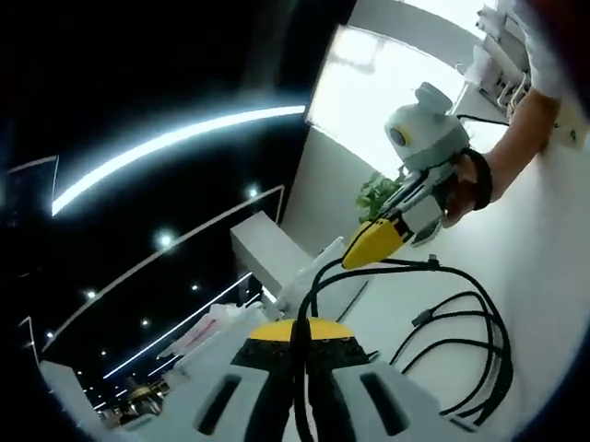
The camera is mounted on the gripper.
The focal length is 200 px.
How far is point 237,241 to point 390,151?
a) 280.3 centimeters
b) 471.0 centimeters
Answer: a
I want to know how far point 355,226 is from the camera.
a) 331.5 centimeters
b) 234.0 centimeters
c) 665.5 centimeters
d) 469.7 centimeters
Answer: a
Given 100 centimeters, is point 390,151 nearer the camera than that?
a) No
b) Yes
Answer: a
